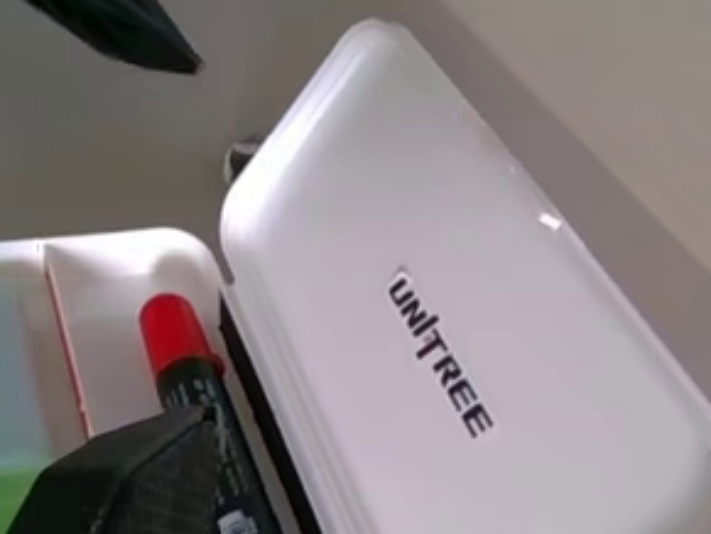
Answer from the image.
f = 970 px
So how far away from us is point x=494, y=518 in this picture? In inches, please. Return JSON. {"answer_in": 8.1}
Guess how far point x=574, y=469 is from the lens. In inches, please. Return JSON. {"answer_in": 7.7}
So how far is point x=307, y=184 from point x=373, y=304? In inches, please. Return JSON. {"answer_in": 2.1}
